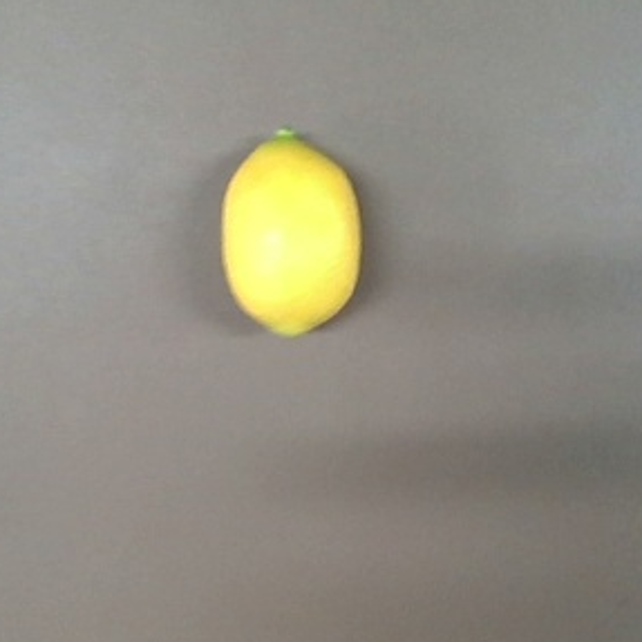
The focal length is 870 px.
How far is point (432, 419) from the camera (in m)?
0.450
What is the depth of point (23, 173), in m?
0.427
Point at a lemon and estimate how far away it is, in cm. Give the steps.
Pixel: (291, 211)
Edges: (290, 130), (290, 334)
Size in the image = 334 - 130 = 204 px
Actual size: about 9.4 cm
Distance = focal length * actual size / size in the image = 870 * 9.4 / 204 = 40.1 cm
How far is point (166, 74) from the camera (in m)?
0.416
